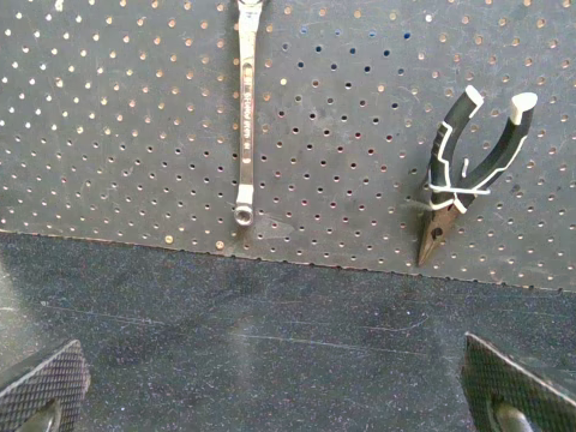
What is the direct line distance between the surface at (552,240) and the wrench at (246,114)? Tell me briefly. 0.29 m
is the surface at (243,256) nearer to camera compared to the wrench at (246,114) No
Does the surface at (173,261) or the surface at (387,342) sit farther from the camera? Tell me briefly. The surface at (173,261) is further.
Tell me how far it is between the surface at (216,143) and the surface at (387,342). Tell me briefly. The distance is about 0.22 m.
is the surface at (216,143) closer than 0.1 m to the camera No
